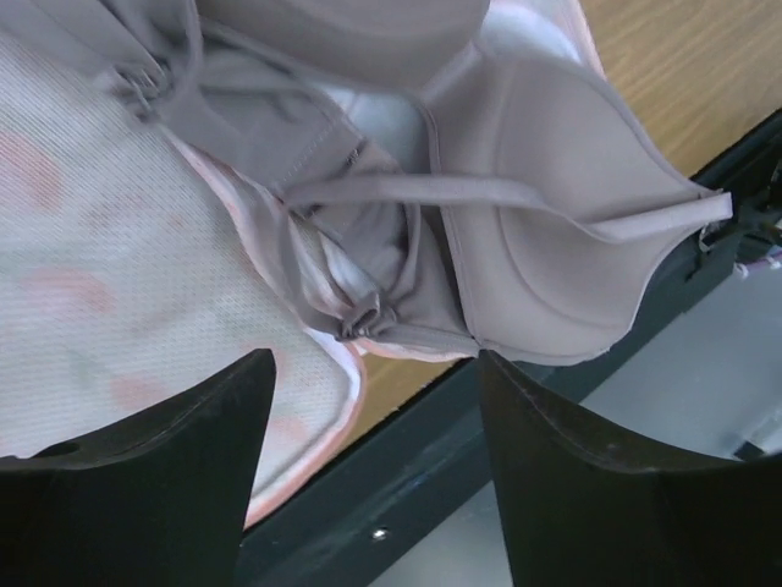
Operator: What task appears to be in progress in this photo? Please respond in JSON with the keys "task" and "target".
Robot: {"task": "handling or picking up a garment with a gripper", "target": "grey bra"}
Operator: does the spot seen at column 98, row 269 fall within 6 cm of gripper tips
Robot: No.
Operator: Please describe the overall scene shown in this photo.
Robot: A grey bra with moulded cups and thin straps lies on a pale, textured fabric item with faint pinkish patches and a pink edge. Beneath and beside these are a wood-toned surface and a dark bar or frame, with a pale grey area at the lower right. Two dark gripper fingers extend into view from the bottom.
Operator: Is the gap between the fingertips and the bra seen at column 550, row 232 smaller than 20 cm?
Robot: Yes.
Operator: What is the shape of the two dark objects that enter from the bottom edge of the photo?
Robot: Tapered, with pointed tips
